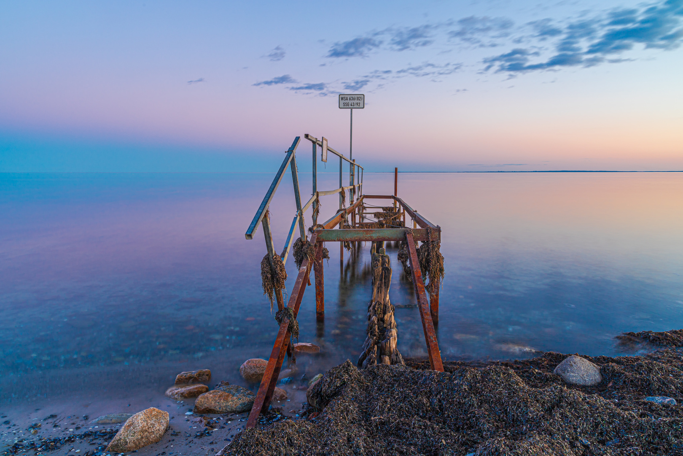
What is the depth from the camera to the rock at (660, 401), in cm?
338.3
